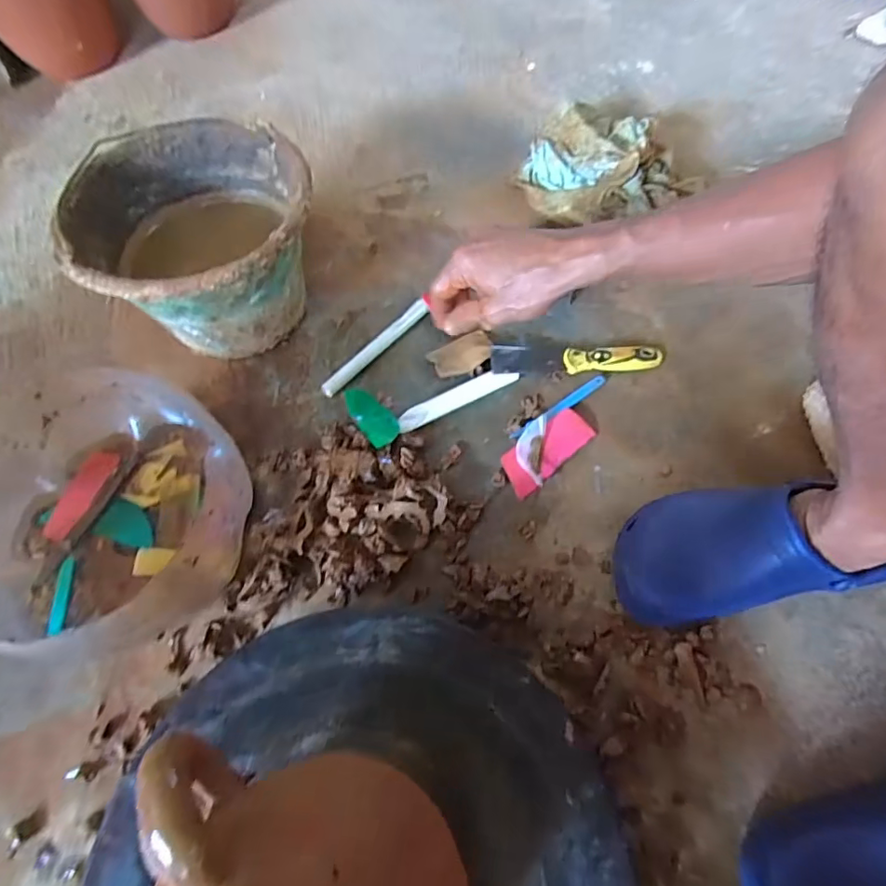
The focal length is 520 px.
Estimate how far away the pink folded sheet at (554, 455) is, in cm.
54.8
